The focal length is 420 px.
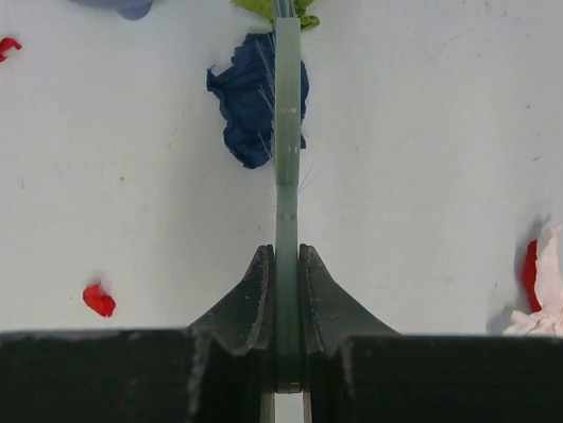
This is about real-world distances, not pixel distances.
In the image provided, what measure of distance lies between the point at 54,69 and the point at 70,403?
18.50 inches

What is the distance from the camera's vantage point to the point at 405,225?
0.38m

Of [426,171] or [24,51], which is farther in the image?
[24,51]

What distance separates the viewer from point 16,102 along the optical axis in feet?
1.39

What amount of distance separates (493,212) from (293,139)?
27.4 cm

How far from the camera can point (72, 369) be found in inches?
1.33

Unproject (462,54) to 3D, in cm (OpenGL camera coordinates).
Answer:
(16.8, 14.5, -37.6)

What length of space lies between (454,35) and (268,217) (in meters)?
0.24

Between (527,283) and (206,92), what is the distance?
1.118ft

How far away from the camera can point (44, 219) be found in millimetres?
415

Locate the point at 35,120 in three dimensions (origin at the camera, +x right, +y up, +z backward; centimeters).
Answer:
(-24.8, 9.1, -42.0)

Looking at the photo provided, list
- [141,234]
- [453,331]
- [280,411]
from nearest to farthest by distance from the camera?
[280,411] < [453,331] < [141,234]

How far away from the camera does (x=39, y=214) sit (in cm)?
41.6

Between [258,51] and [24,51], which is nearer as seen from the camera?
[258,51]

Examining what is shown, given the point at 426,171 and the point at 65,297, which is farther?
the point at 65,297

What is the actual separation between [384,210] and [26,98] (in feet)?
1.23

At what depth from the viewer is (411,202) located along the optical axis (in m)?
0.38

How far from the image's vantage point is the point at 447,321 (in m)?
0.37

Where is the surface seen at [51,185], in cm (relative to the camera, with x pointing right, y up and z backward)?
(-22.9, 2.6, -41.6)

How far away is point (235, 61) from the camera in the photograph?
39.5cm

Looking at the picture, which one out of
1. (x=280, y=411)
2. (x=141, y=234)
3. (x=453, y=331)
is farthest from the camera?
(x=141, y=234)

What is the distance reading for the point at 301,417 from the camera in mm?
62

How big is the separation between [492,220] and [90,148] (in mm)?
387
